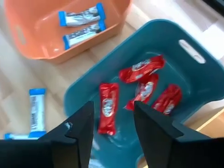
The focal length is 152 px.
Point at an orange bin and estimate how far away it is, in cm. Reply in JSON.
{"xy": [29, 38], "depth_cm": 29.4}
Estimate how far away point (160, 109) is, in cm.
25.3
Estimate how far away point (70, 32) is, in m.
0.319
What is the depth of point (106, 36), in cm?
28.6
